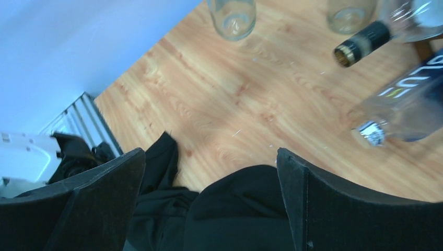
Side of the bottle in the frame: right.
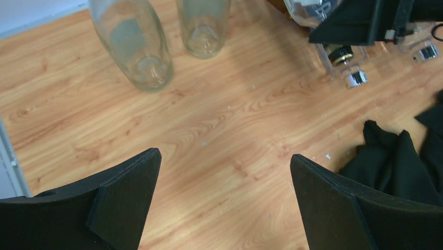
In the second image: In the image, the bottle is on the left.
